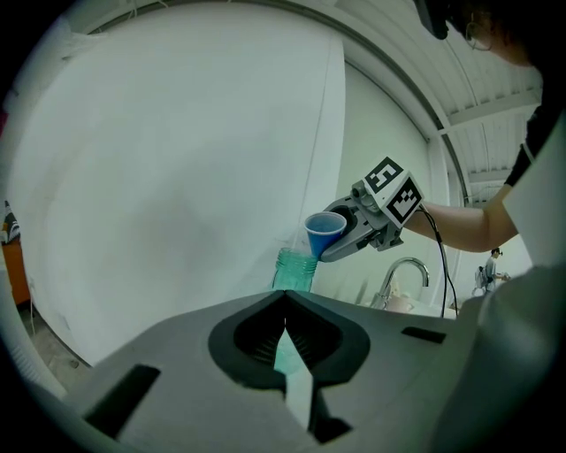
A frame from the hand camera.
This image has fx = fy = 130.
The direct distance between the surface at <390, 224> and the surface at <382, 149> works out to 80.2cm.
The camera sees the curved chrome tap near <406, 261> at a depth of 33.6cm.
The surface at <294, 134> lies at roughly 31.6cm from the camera.
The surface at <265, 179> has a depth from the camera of 30.0cm.
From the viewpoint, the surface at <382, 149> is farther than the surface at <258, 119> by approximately 35.2cm.
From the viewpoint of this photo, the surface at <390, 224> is 16.1cm away.
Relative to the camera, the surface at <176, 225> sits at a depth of 24.6cm.
